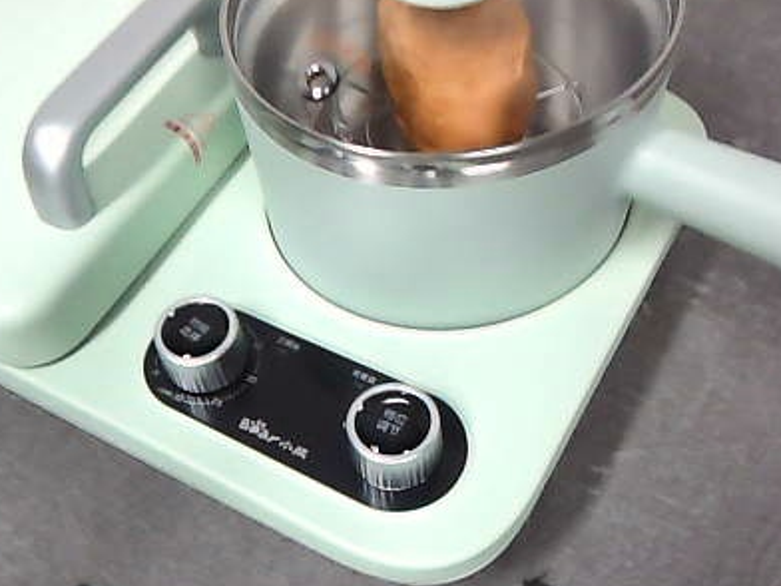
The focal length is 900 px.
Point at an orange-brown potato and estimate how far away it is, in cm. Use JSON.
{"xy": [459, 70], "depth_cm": 31.0}
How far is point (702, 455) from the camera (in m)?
0.368
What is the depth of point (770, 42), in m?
0.483
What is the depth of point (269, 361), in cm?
35.0
